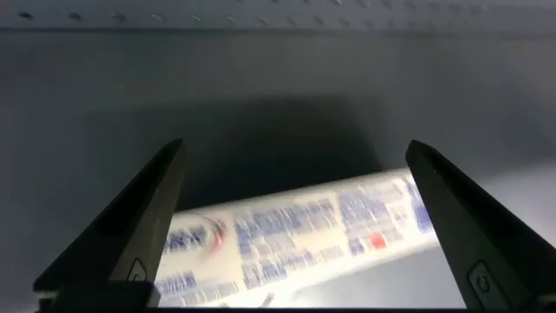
1. Determine the distance from the point at column 141, row 58 to the blurred box at column 295, row 239. Give it in centimeters. Round it.
about 17 centimeters
2. Which is farther out, the point at column 400, row 202 or the blurred box at column 295, row 239?
the point at column 400, row 202
3. How much distance lies between the point at column 400, row 202 and the point at column 168, row 262, point to point in centimeters? Round it.
about 13 centimeters
4. Checking: how far is the point at column 107, row 234 from my camera right now in centimeters? Round it.
about 8 centimeters
5. In this picture, how far from the camera is the point at column 346, row 129 in centimeters? Round it.
about 24 centimeters
